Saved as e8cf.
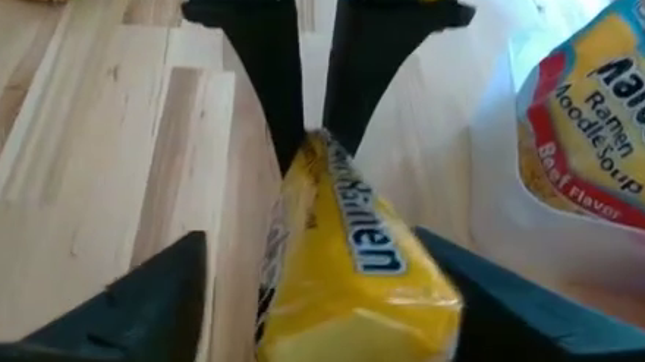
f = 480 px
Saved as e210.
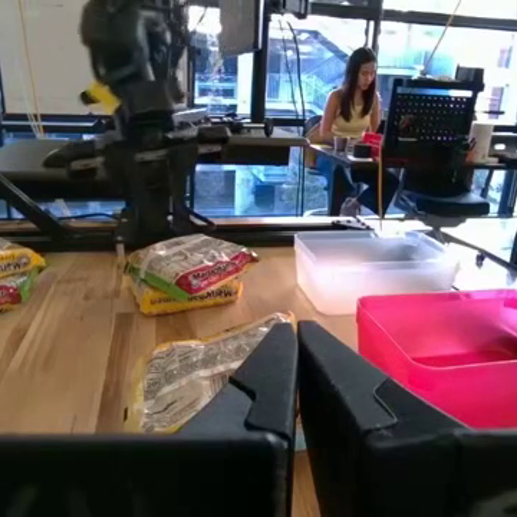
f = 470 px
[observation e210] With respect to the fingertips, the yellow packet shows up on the left side of the frame.
